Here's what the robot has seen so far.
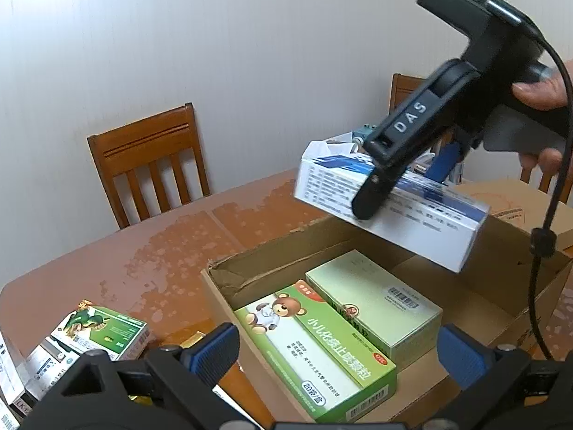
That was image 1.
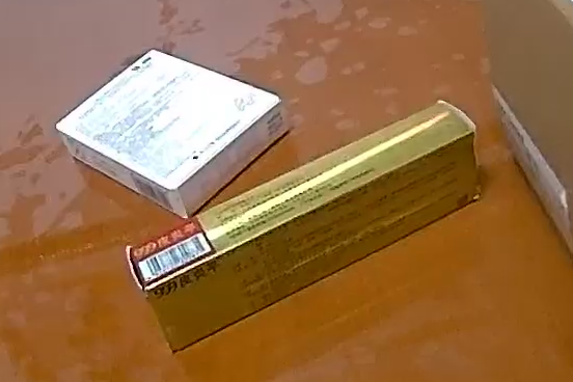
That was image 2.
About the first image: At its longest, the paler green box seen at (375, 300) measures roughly 142 millimeters.
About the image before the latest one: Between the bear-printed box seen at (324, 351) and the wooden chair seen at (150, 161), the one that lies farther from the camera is the wooden chair.
